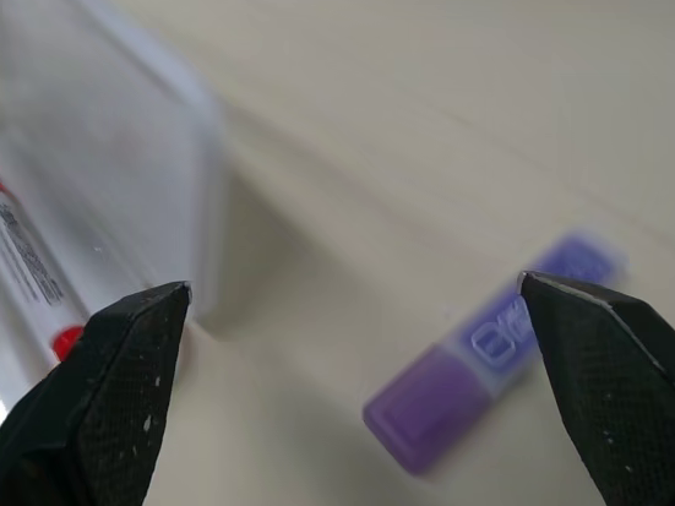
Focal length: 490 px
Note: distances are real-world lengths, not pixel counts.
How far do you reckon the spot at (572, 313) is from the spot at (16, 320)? roughly 190 millimetres
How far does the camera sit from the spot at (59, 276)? Its depth is about 191 millimetres.
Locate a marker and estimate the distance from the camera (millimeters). (482, 359), 164 millimetres
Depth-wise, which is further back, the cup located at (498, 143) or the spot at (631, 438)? No cup in view, so I can't say.
